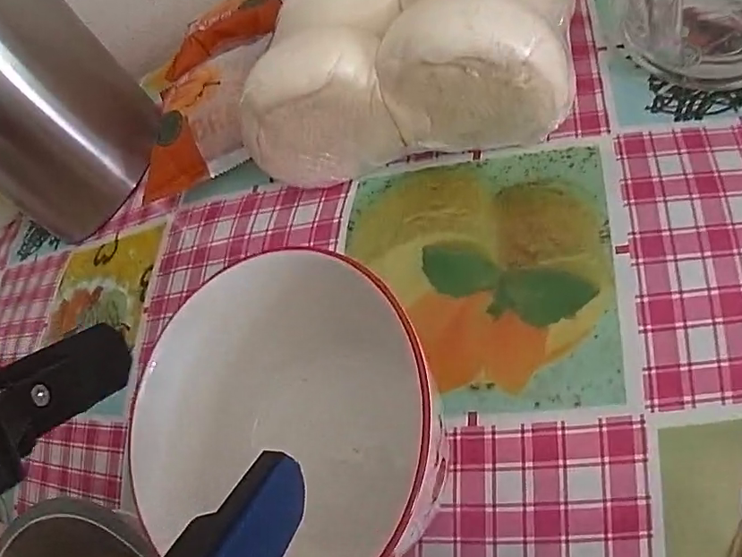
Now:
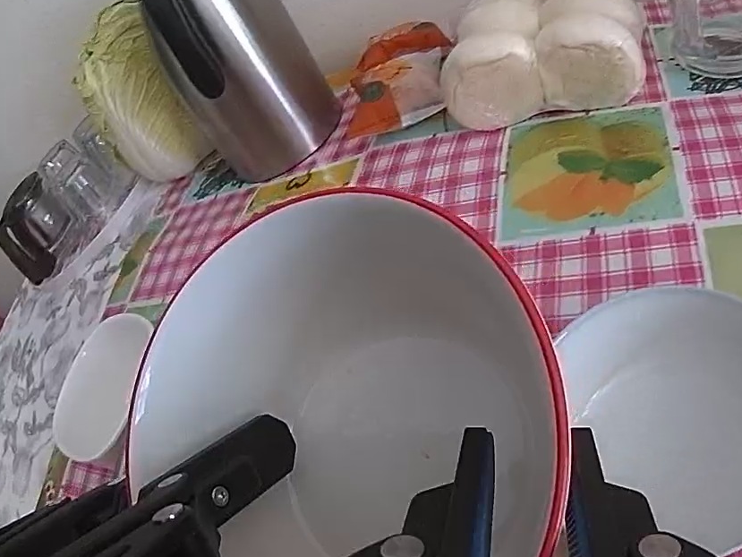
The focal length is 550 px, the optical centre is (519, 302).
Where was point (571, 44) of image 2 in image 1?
[438, 58]
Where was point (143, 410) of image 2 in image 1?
out of view
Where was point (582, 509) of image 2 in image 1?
on the gripper
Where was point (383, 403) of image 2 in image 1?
out of view
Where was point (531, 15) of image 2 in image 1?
out of view
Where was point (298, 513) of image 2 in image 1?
out of view
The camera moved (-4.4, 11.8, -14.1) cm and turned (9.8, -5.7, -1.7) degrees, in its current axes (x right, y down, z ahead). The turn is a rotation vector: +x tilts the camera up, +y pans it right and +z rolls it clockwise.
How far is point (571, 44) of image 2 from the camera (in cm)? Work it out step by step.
In image 1: (438, 58)
Lens distortion: too large to triangulate
Depth by eye ≈ 34.2 cm
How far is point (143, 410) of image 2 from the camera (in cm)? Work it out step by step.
In image 1: out of view, so can't triangulate
Depth by eye ≈ 12.0 cm
